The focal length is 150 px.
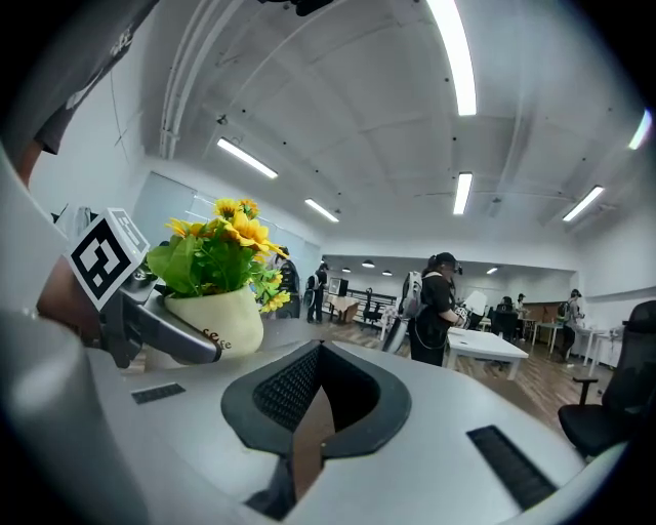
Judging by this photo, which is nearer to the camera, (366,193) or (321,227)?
(366,193)

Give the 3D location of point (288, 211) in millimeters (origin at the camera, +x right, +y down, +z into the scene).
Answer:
(-1275, -1692, 4922)

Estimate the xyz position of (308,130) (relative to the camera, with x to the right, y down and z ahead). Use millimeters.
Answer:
(-390, -2728, 2618)

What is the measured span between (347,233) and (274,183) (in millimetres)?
3175

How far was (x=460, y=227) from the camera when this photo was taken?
3636mm

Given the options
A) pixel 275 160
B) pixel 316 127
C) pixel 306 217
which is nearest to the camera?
pixel 316 127

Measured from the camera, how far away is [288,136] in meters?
2.82

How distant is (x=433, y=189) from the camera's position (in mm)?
3384

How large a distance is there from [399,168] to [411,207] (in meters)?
1.75

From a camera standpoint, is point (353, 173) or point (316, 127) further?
point (353, 173)

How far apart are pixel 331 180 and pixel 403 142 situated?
223.2 cm

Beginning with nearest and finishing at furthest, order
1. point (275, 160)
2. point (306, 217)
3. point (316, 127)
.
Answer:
point (316, 127), point (275, 160), point (306, 217)

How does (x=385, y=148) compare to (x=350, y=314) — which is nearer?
(x=385, y=148)

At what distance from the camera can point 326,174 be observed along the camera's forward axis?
395.4cm

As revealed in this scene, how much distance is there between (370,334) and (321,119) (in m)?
4.91

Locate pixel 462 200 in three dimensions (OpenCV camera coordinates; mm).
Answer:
(2563, -1174, 2247)

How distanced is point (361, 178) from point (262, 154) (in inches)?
105.33

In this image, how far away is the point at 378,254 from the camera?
5079mm

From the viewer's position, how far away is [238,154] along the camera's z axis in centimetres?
219.7

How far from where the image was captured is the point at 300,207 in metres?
5.24

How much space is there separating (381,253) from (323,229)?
2.62 meters

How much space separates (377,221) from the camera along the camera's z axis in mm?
5237

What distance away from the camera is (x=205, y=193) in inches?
114.47
